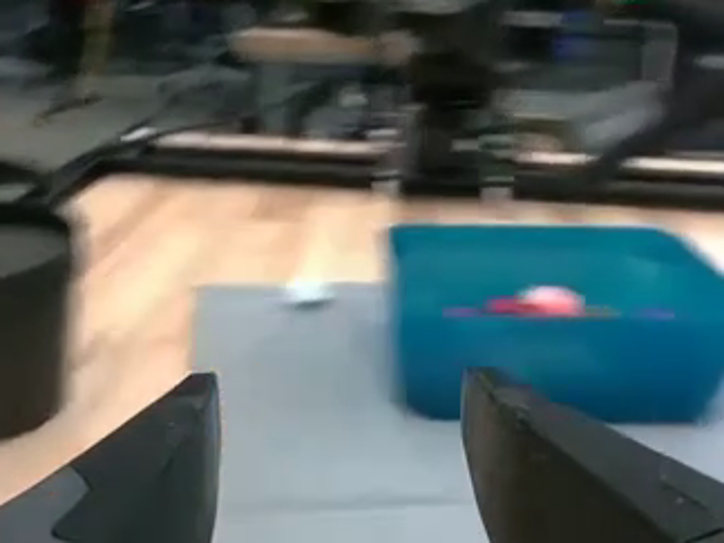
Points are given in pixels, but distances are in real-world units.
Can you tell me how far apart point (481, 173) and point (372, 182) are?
110 millimetres

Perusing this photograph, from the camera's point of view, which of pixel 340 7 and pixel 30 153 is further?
pixel 30 153

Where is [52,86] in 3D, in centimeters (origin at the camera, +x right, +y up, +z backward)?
(-185.2, 111.1, -412.9)

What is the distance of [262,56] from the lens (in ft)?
6.498

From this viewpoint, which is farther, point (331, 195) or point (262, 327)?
point (331, 195)

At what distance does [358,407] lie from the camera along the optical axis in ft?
1.334

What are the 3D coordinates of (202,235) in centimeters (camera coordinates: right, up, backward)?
(-14.2, 3.1, -62.6)

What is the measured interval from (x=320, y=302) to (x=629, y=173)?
0.418 meters

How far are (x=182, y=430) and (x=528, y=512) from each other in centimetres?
4.1

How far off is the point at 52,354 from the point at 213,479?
0.296 m

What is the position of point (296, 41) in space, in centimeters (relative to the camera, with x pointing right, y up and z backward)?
(-18.3, 62.2, -195.2)

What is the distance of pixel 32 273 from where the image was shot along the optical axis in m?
0.317

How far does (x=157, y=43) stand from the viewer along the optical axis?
12.985ft

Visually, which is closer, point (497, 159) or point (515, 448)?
point (515, 448)

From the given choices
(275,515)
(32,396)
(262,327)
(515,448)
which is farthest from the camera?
(262,327)

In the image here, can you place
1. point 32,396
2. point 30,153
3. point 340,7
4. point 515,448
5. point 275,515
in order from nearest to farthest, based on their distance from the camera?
1. point 515,448
2. point 275,515
3. point 32,396
4. point 340,7
5. point 30,153

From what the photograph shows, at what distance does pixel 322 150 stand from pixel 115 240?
0.306m

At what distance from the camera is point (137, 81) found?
410.9 cm

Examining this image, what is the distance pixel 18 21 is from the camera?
4.040 m

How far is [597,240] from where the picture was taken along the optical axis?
48.8 centimetres

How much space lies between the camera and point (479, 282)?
1.600 ft

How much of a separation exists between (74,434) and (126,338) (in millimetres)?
101

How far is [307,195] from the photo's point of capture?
2.407 feet
